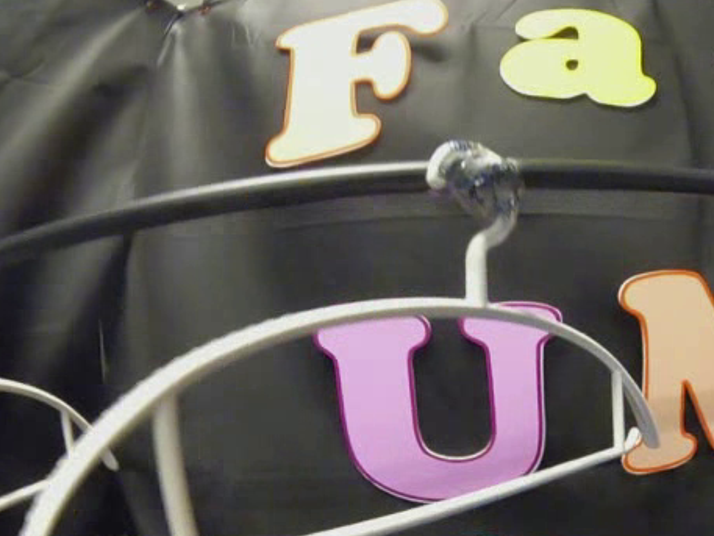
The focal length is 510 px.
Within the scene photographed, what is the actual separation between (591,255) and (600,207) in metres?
0.076

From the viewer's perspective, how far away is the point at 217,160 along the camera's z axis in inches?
28.41

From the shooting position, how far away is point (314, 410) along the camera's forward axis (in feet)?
2.050

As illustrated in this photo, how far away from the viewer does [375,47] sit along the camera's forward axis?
2.291 feet

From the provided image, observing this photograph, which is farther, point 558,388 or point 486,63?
point 486,63

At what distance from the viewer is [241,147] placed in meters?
0.720

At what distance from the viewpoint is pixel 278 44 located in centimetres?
75.4

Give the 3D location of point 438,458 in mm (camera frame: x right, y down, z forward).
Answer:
(94, 272, 584)

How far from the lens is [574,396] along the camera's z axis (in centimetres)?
55.9

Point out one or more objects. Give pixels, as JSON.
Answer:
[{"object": "bare white hanger", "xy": [330, 433]}]

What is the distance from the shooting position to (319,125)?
68.9cm

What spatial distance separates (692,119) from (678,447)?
1.809 feet

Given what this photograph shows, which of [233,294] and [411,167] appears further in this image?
[233,294]

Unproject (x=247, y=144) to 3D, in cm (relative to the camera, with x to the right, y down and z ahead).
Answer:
(-17.4, -21.0, 71.9)

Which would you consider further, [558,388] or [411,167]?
[558,388]

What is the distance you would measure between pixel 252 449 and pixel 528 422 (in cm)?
36.7

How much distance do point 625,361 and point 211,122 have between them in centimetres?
72.4

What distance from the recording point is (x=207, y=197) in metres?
0.239
